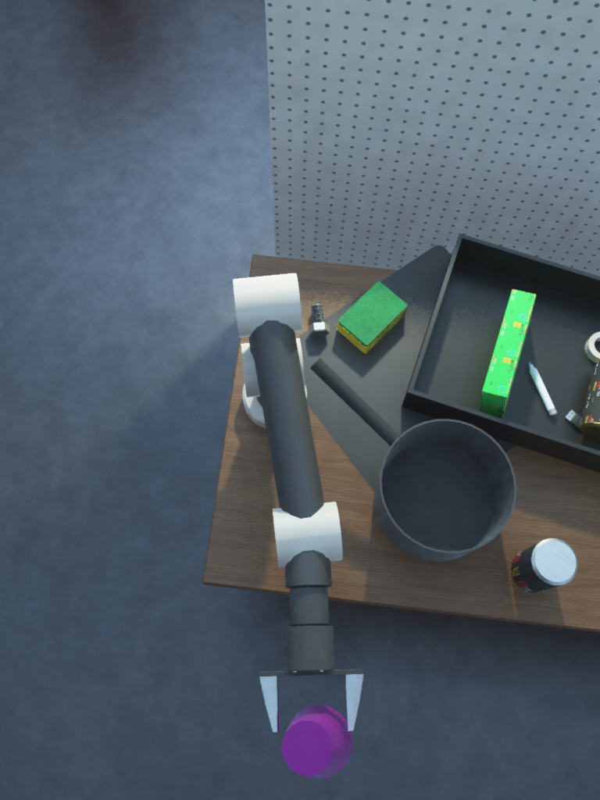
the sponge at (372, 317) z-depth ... 1.35 m.
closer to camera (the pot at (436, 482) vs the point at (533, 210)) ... The pot at (436, 482).
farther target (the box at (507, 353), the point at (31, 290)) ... The point at (31, 290).
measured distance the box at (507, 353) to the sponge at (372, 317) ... 0.23 m.
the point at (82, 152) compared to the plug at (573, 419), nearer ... The plug at (573, 419).
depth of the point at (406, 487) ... 1.29 m.
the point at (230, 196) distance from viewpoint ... 2.31 m.
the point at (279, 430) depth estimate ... 1.07 m.
